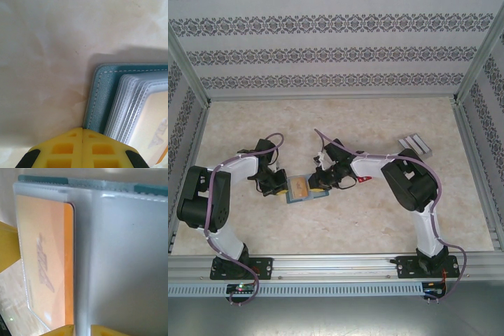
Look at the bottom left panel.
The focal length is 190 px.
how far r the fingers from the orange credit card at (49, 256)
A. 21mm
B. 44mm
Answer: B. 44mm
